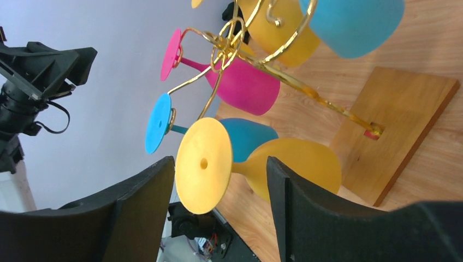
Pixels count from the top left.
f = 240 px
- claw tip to the yellow goblet at (206,166) distance: 3.7 centimetres
